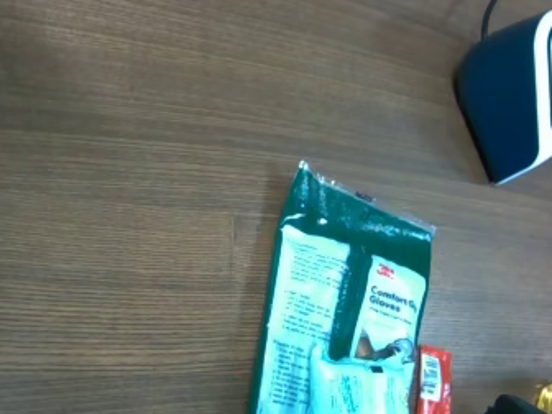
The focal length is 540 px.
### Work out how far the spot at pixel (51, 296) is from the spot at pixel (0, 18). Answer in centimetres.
16.5 cm

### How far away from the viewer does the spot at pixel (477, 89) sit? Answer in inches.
18.2 in

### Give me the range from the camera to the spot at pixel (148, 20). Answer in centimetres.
35.0 cm

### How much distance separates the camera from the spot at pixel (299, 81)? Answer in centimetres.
40.3 cm

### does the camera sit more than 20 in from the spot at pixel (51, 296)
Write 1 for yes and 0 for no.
0

